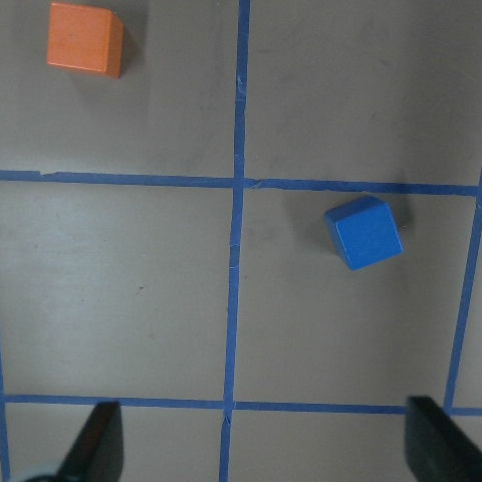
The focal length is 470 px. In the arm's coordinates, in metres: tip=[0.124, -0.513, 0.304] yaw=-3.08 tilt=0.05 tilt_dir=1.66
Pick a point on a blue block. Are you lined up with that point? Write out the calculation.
Blue block: at (360, 225)
Going straight down, the gripper lands at: (238, 250)
Gap right in the image ≈ 0.106 m
Gap up in the image ≈ 0.029 m
Image right, in the arm's axes = (cos(yaw), sin(yaw)) = (cos(-3.08), sin(-3.08)) = (-0.998, -0.062)
Image up, in the arm's axes = (-sin(yaw), cos(yaw)) = (0.062, -0.998)
Move = gap right · image right + gap up · image up = 0.106 · (-0.998, -0.062) + 0.029 · (0.062, -0.998) = (-0.104, -0.036) m
New position = tip + move = (0.124, -0.513) + (-0.104, -0.036) = (0.020, -0.549) m
Distance to move = √((-0.104)² + (-0.036)²) = 0.110 m
Lined up (within 0.02 m)? 0.110 ≥ 0.02, so no
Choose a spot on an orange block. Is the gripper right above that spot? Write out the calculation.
Orange block: at (84, 34)
Going straight down, the gripper lands at: (238, 250)
Gap right in the image ≈ -0.121 m
Gap up in the image ≈ 0.190 m
Image right, in the arm's axes = (cos(yaw), sin(yaw)) = (cos(-3.08), sin(-3.08)) = (-0.998, -0.062)
Image up, in the arm's axes = (-sin(yaw), cos(yaw)) = (0.062, -0.998)
Move = gap right · image right + gap up · image up = -0.121 · (-0.998, -0.062) + 0.190 · (0.062, -0.998) = (0.133, -0.182) m
New position = tip + move = (0.124, -0.513) + (0.133, -0.182) = (0.257, -0.695) m
Distance to move = √(0.133² + (-0.182)²) = 0.225 m
Lined up (within 0.02 m)? 0.225 ≥ 0.02, so no
